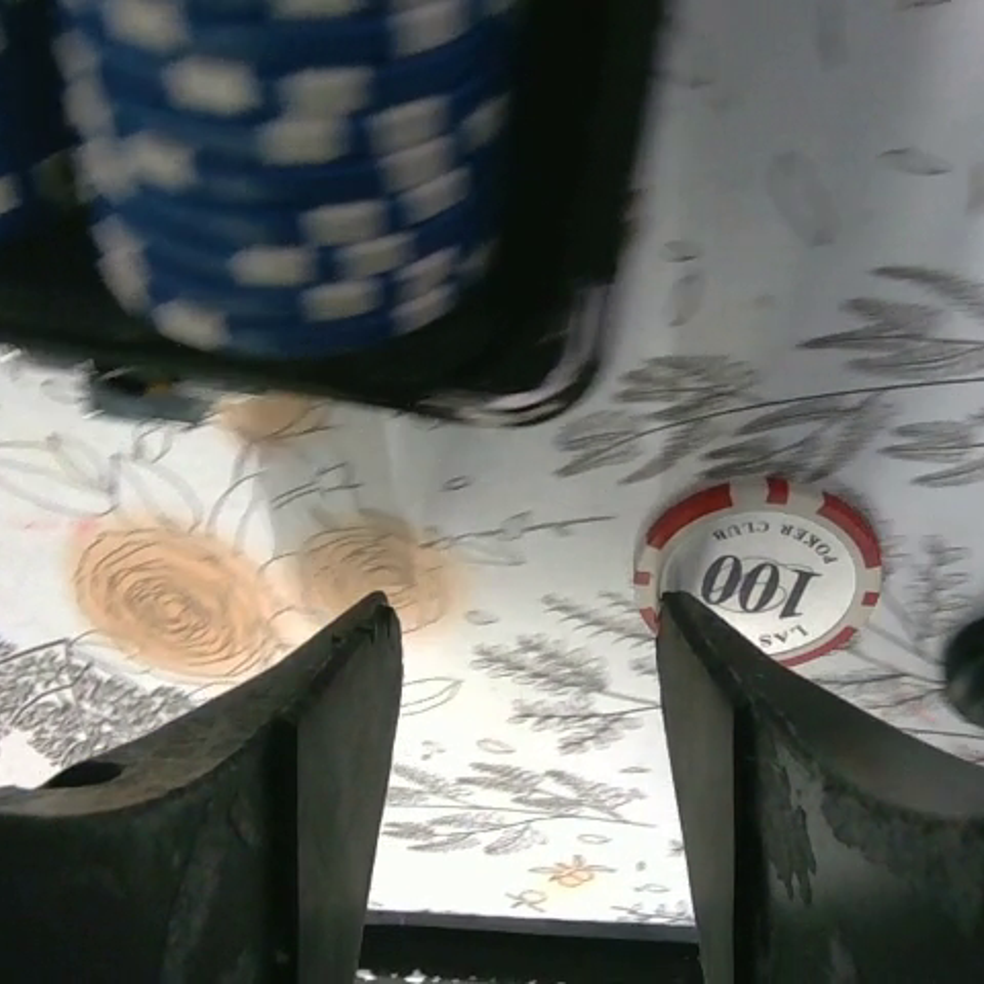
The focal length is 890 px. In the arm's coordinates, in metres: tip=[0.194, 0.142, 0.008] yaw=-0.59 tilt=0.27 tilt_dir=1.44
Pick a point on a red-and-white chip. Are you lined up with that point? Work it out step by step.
Red-and-white chip: at (763, 544)
Where the gripper would land: (534, 581)
Error right in the image: about 0.038 m
Error up in the image: about 0.011 m
Image right, in the arm's axes = (cos(yaw), sin(yaw)) = (cos(-0.59), sin(-0.59)) = (0.831, -0.556)
Image up, in the arm's axes = (-sin(yaw), cos(yaw)) = (0.556, 0.831)
Move = error right * image right + error up * image up = 0.038 * (0.831, -0.556) + 0.011 * (0.556, 0.831) = (0.038, -0.012) m
Target = tip + move = (0.194, 0.142) + (0.038, -0.012) = (0.232, 0.130) m
Distance to move = sqrt(0.038^2 + (-0.012)^2) = 0.040 m
Lined up (within 0.02 m)? 0.040 >= 0.02, so no
